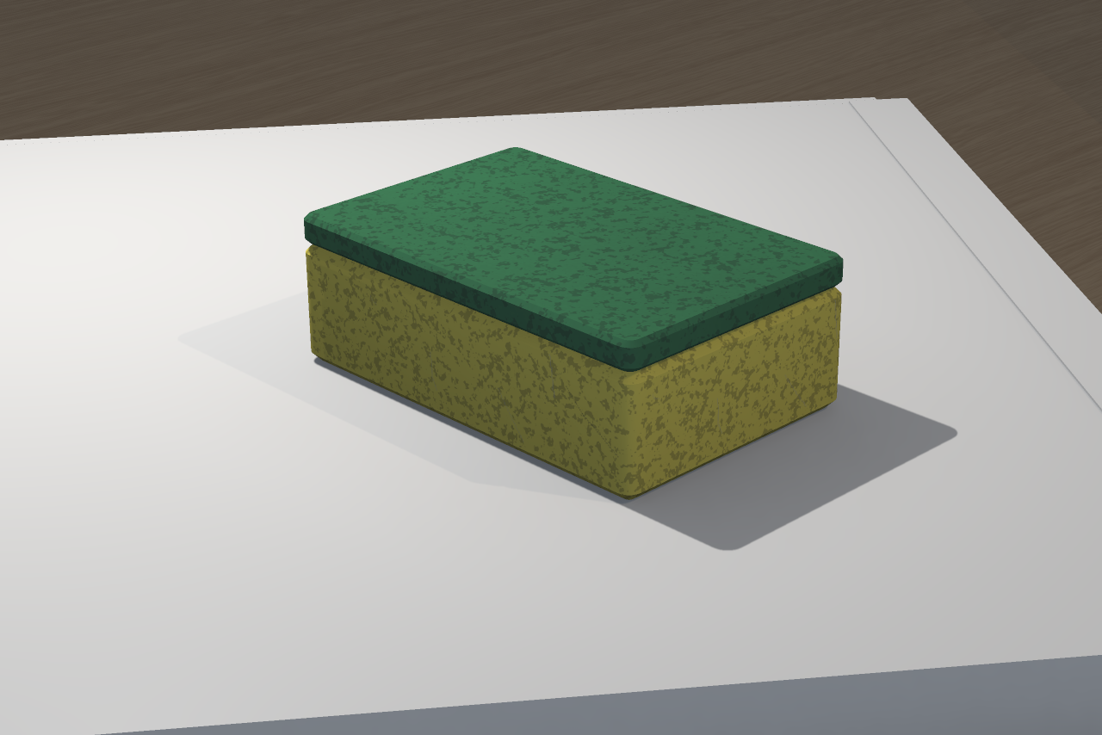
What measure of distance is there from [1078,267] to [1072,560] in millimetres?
1313

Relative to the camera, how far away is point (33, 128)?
1973mm

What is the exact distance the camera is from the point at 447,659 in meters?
0.362

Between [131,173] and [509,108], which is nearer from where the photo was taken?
[131,173]

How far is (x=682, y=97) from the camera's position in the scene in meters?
2.038

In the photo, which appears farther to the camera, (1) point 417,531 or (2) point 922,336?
(2) point 922,336

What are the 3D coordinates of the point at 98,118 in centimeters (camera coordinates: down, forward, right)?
(-21.8, 199.8, -39.6)

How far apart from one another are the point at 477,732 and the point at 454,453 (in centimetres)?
8.6

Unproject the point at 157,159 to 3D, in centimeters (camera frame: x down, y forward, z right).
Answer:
(-5.3, 58.2, -10.0)

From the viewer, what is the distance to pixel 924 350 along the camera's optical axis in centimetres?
47.0

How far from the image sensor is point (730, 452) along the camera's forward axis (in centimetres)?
42.7

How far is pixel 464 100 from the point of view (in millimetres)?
2036

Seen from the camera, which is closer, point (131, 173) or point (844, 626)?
point (844, 626)

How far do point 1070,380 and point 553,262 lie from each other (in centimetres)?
10.9

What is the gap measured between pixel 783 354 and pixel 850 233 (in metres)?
0.110

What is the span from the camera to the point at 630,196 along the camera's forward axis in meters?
0.462

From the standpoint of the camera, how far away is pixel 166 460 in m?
0.427
